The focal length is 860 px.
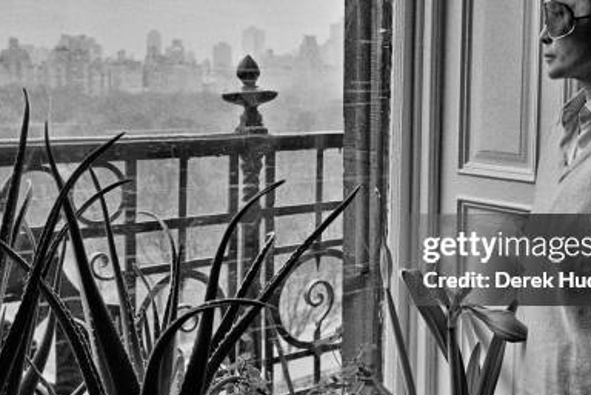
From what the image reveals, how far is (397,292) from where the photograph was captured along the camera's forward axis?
2243 mm

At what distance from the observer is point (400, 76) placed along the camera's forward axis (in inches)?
84.8

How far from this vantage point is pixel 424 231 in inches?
87.5

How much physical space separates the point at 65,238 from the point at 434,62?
1094 mm

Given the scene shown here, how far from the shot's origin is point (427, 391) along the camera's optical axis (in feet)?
7.19

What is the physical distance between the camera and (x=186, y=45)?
1.91 meters

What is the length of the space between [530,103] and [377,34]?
471 mm

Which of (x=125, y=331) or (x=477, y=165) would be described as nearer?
(x=125, y=331)

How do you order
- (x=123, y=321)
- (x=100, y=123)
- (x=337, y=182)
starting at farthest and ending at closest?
(x=337, y=182) → (x=100, y=123) → (x=123, y=321)

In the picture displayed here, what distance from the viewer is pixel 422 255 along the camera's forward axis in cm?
220

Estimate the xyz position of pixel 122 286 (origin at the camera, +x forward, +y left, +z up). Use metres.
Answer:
(1.30, 0.26, -0.13)

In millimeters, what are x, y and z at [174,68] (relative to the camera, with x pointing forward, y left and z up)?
(1915, 268, 287)

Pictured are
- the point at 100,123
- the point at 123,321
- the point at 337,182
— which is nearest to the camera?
the point at 123,321

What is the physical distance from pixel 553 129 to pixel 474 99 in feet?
0.82

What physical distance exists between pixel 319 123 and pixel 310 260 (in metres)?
0.35

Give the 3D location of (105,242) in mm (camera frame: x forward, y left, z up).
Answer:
(1921, 418, -98)

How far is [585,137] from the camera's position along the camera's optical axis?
65.5 inches

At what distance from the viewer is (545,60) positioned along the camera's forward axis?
1.83 m

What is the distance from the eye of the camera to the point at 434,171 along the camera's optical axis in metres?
2.13

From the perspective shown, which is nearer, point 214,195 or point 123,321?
point 123,321

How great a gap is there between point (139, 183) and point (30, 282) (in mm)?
836

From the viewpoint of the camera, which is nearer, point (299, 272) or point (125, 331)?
point (125, 331)

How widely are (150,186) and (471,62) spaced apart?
0.80 metres
